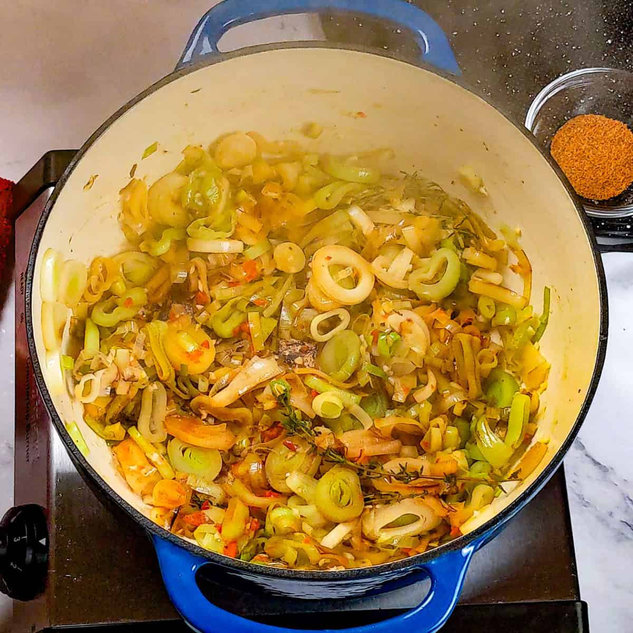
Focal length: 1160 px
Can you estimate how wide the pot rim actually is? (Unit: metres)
0.22
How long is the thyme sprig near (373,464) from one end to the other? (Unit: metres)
0.12
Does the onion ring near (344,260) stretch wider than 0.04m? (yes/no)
No.
